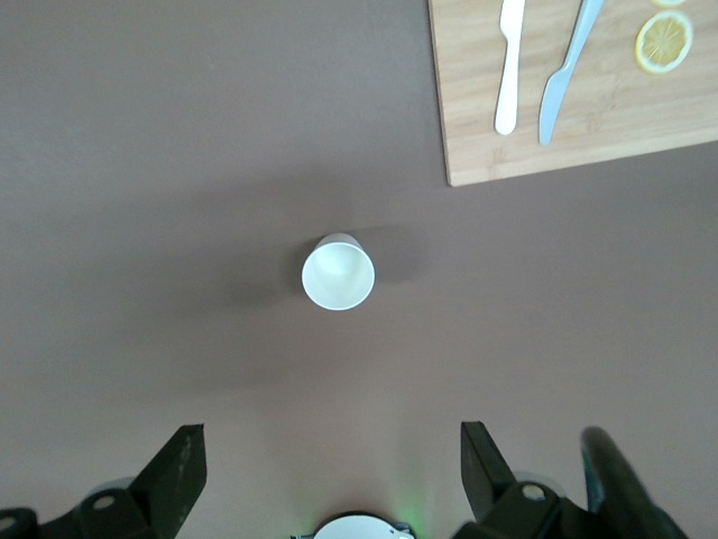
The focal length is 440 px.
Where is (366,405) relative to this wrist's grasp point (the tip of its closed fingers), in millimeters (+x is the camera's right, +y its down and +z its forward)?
(17, 129, 444)

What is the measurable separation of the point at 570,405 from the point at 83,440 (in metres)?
0.696

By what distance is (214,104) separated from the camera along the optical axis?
0.472m

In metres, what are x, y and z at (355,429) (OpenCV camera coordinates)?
(-0.009, 0.226, 0.620)

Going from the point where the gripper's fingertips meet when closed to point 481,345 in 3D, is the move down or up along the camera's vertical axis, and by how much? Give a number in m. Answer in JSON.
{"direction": "down", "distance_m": 0.040}

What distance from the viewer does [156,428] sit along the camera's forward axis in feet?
1.987

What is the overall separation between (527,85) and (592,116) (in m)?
0.086

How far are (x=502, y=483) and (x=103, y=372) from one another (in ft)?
1.980

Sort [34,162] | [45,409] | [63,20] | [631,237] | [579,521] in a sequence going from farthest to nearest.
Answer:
[45,409] > [631,237] > [34,162] > [63,20] > [579,521]

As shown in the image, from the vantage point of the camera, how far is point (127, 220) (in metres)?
0.510

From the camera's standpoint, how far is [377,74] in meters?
0.469

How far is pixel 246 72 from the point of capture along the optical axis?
0.463 m

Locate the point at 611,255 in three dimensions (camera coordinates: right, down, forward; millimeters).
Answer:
(318, -20, 548)

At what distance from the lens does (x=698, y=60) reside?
0.470 meters

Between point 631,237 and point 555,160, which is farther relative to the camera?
point 631,237

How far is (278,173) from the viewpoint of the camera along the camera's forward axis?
499mm

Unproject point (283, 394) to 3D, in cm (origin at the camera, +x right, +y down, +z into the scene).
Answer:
(-10.8, 17.0, 59.6)

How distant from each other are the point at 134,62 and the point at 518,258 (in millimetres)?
493

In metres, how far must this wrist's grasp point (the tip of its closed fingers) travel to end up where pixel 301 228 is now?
0.380

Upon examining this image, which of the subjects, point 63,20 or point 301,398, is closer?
point 63,20

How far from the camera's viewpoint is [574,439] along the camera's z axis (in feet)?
2.109

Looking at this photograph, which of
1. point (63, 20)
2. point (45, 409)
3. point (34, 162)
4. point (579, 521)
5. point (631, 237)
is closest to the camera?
point (579, 521)

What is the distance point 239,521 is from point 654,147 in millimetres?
770

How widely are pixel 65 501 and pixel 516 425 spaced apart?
677mm

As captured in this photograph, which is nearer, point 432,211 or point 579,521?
point 579,521

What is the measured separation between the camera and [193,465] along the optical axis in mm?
139

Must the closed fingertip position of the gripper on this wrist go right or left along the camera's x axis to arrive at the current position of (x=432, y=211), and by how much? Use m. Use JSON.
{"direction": "right", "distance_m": 0.096}
